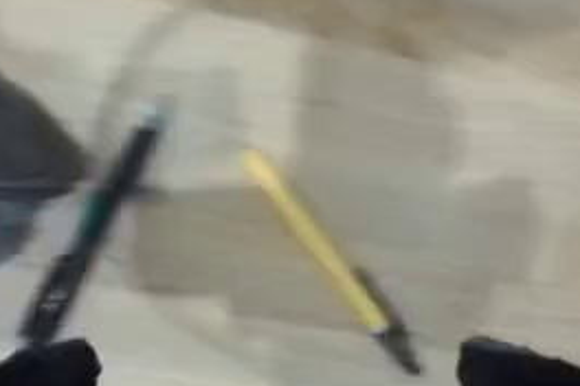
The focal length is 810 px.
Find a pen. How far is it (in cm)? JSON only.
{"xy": [357, 286], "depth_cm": 39.5}
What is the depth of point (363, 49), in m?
0.37
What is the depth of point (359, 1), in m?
0.36
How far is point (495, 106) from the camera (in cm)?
38.2
